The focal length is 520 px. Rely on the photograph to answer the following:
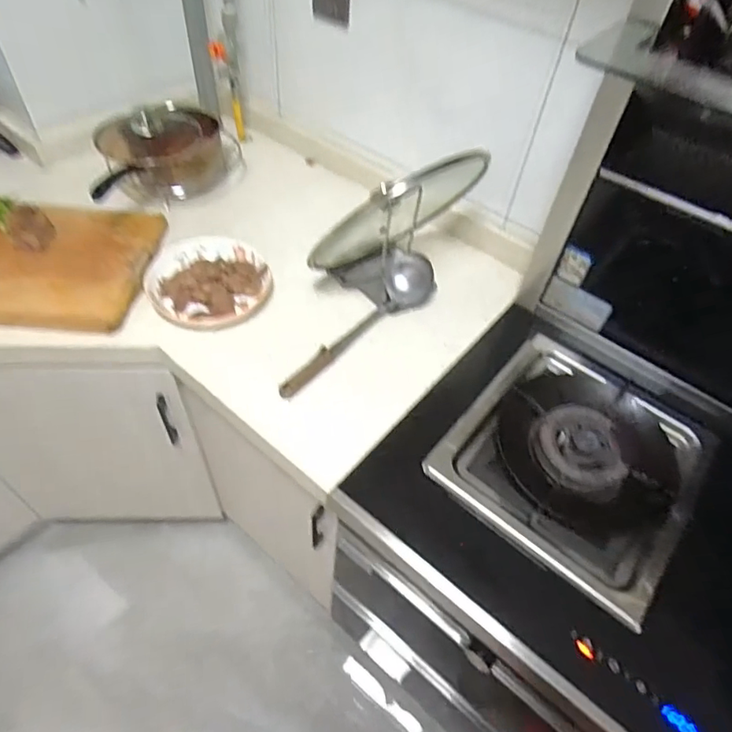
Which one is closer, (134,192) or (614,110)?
(614,110)

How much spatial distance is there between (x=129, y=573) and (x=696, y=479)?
4.125 feet

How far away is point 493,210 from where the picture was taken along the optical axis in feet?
3.168

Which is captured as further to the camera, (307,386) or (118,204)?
(118,204)

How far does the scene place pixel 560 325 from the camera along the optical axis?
89.3cm

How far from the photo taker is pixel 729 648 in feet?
2.064

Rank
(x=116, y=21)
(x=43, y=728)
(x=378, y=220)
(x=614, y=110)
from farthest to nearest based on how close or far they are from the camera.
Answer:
(x=43, y=728) → (x=116, y=21) → (x=378, y=220) → (x=614, y=110)

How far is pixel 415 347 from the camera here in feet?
2.781

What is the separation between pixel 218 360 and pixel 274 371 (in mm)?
93

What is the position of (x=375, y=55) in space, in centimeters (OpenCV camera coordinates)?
(1.6, -57.3, 94.1)

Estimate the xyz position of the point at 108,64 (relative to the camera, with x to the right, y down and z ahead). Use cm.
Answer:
(-54.7, -64.2, 107.8)

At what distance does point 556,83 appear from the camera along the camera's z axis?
0.775 metres

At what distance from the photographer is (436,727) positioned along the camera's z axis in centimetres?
120.1

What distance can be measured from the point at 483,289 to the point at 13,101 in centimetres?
102.1

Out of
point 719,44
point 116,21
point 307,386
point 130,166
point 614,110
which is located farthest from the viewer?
point 116,21

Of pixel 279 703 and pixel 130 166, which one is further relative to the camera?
pixel 279 703

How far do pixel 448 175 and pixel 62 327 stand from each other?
0.654m

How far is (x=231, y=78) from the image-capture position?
3.598 ft

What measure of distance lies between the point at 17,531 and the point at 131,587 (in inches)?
11.86

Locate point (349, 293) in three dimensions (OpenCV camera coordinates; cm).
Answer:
(-2.8, -13.0, 91.0)

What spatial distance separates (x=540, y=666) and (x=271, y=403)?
1.512 feet

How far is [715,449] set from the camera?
77.5 cm

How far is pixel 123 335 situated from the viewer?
0.823 meters
